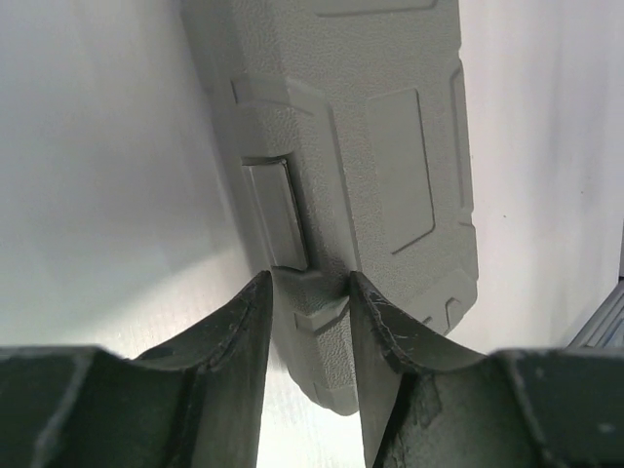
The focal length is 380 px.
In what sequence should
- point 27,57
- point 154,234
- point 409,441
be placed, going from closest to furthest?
point 409,441 < point 27,57 < point 154,234

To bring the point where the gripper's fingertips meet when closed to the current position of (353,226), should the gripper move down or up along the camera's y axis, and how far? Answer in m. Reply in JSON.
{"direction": "up", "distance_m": 0.022}

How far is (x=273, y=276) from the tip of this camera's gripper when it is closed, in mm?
14

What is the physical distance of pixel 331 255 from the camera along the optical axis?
14.3 centimetres

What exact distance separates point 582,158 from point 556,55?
14.2cm

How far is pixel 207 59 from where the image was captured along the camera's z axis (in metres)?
0.134

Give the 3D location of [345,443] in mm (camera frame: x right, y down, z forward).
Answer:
(19, 129, 233)

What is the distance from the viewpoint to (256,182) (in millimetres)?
136

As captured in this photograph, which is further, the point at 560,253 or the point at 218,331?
the point at 560,253

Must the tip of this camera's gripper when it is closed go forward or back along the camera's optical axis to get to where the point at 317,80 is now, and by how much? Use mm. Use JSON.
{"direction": "back", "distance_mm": 19}

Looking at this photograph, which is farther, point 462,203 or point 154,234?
point 462,203

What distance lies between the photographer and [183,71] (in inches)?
5.63

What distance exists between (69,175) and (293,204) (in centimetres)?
7.5

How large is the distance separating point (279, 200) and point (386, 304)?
0.053 m

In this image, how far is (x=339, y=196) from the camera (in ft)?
0.466

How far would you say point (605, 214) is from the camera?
523 millimetres

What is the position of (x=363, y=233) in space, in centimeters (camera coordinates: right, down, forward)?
(1.9, 0.0, 15.3)

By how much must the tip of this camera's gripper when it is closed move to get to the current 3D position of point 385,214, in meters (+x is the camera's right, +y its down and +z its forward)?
(0.032, -0.027, 0.010)

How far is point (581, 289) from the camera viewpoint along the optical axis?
1.632 feet

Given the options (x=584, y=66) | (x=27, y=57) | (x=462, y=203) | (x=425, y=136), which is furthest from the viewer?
(x=584, y=66)

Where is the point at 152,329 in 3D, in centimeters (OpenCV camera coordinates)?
(-6.4, 3.7, 14.9)

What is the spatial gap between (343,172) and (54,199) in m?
0.099

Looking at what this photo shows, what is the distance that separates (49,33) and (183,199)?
66mm

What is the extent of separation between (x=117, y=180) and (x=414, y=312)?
0.454 feet

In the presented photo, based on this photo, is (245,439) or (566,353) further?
(245,439)

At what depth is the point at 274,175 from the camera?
0.131 m

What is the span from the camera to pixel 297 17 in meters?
0.123
